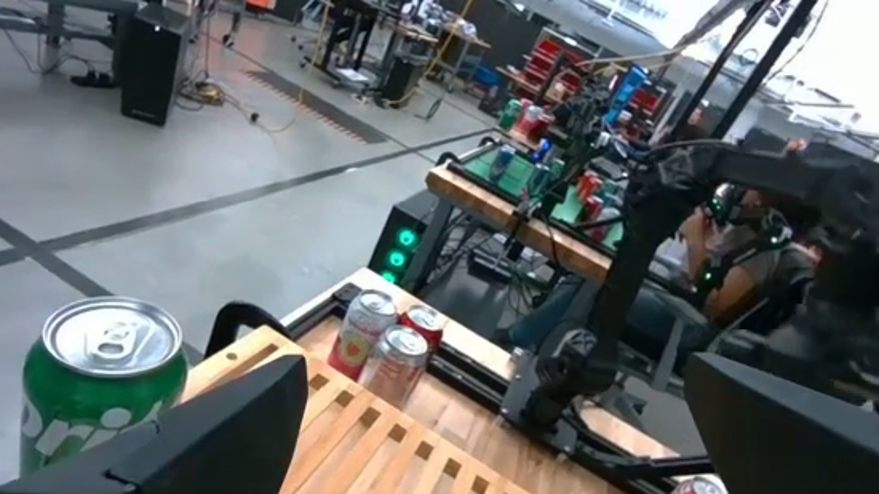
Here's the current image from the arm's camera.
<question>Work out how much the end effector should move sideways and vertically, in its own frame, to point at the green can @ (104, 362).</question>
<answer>left: 16.2 centimeters and down: 5.1 centimeters</answer>
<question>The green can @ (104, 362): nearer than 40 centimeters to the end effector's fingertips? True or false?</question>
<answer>true</answer>
